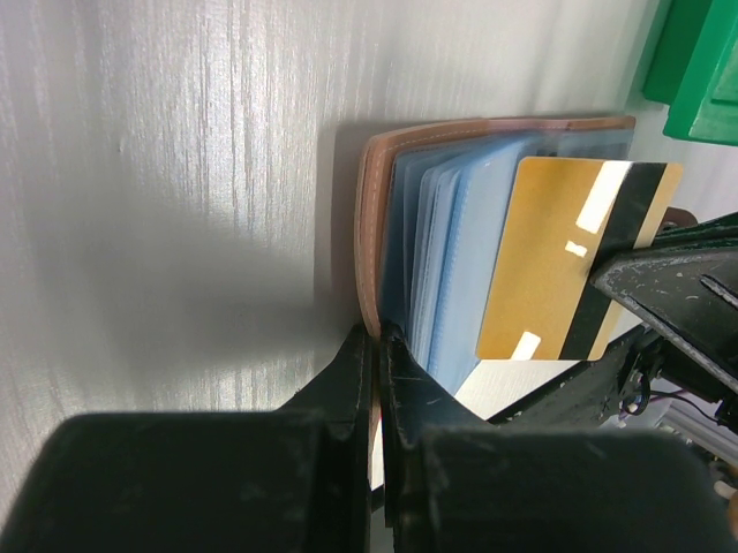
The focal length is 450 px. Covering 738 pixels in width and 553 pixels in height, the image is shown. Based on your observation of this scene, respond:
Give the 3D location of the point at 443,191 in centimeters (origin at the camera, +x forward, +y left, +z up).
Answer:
(11.4, -1.7, 2.2)

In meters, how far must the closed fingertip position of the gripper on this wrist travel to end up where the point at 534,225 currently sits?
0.064

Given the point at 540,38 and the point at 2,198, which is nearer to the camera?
the point at 2,198

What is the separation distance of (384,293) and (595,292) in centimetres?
9.0

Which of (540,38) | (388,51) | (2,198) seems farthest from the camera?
(540,38)

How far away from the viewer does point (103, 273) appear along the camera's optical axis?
90mm

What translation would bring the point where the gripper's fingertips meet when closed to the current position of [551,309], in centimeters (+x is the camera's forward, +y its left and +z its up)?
(1.9, -6.5, 0.7)

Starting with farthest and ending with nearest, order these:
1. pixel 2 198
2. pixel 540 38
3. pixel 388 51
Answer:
pixel 540 38, pixel 388 51, pixel 2 198

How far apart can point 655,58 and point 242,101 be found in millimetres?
194

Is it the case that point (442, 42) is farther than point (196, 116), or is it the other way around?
point (442, 42)

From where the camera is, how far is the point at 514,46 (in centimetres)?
13.9

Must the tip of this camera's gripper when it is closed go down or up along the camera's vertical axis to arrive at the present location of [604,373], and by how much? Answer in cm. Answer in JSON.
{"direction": "down", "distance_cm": 6.3}

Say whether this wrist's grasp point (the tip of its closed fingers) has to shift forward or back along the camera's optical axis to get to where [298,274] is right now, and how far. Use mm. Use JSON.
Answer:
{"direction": "back", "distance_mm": 26}

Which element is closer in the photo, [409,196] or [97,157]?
[97,157]

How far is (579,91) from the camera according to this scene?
174 millimetres

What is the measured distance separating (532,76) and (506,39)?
2.1 centimetres

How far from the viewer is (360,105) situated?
11.2 centimetres

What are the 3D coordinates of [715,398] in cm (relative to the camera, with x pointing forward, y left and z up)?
(42.7, -32.7, -11.6)

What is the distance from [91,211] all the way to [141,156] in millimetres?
14

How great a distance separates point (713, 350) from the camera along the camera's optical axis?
0.555 feet

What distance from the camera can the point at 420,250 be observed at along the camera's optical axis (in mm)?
121

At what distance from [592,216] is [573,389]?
0.750ft

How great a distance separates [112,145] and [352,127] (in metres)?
0.055

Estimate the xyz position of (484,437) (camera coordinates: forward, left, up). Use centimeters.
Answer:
(3.3, -0.8, -1.2)

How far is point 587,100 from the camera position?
0.181 metres

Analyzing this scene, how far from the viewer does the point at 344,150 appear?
11.5 centimetres

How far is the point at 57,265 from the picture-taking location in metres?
0.084
